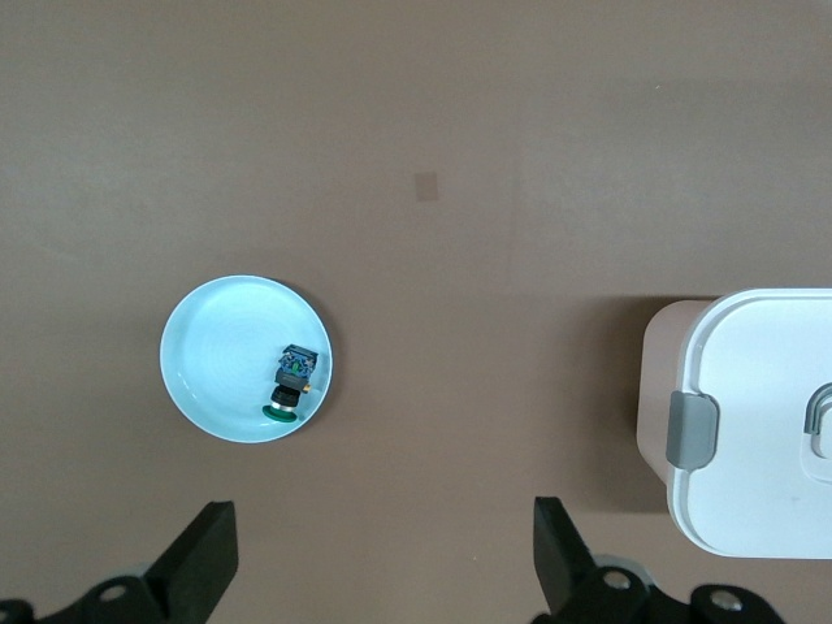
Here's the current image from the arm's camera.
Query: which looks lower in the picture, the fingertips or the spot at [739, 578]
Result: the spot at [739, 578]
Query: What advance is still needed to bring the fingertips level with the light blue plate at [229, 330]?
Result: approximately 39.1 cm
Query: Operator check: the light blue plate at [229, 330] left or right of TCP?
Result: left
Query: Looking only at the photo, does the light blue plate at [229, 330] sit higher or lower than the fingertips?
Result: higher
